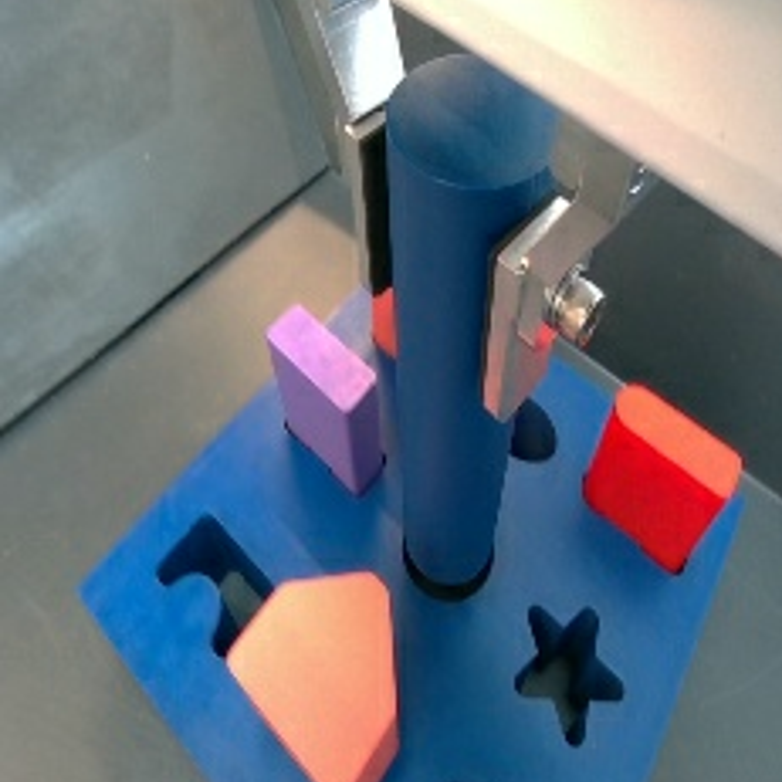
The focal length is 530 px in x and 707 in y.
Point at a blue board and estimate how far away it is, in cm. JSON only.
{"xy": [465, 722], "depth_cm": 21.4}
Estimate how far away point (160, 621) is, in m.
0.229
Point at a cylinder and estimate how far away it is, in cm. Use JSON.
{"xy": [468, 143], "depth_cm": 11.4}
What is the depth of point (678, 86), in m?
0.061
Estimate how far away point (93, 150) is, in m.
0.359
